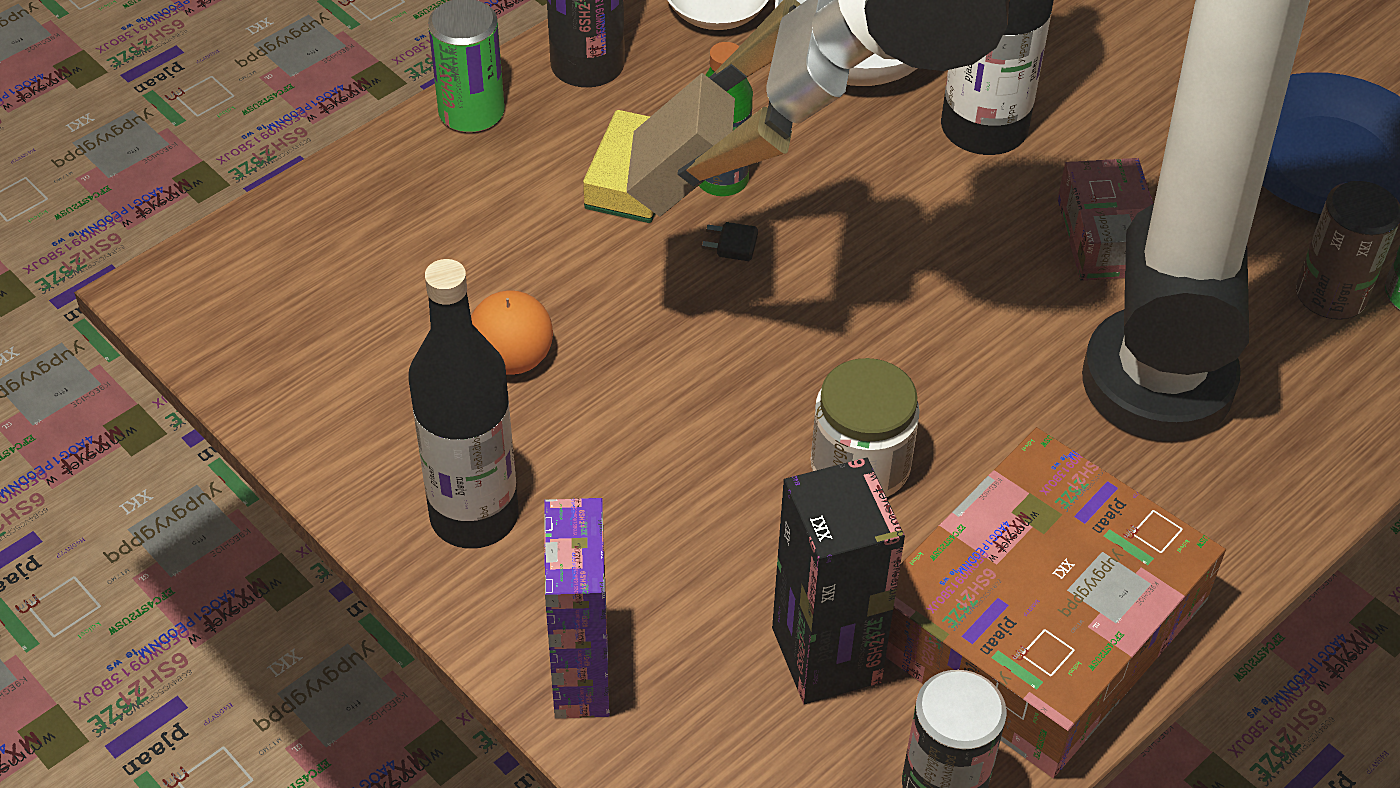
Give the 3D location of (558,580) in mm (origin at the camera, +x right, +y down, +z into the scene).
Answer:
(-103, 135, 1500)

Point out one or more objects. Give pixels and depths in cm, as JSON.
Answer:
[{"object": "jar", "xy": [867, 420], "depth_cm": 169.9}, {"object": "box", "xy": [836, 579], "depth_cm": 151.3}]

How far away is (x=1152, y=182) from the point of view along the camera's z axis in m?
2.016

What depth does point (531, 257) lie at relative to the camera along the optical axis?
6.371 ft

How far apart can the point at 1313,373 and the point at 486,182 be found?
79.6cm

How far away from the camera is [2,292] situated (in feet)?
9.731

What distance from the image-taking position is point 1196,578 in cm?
163.4

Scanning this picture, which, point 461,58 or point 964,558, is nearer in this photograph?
point 964,558

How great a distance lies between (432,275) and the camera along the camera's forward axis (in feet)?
4.992

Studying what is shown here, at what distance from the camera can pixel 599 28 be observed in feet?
6.666

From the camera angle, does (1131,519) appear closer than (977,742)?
No

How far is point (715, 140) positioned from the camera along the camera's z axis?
1668mm

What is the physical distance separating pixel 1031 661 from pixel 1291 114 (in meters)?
0.765

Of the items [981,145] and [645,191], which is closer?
[645,191]

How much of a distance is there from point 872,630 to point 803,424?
0.931ft

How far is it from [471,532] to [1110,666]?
53.0 centimetres

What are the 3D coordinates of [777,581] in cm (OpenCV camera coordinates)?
(6.1, 14.8, 162.8)

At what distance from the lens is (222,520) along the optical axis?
2.722 meters
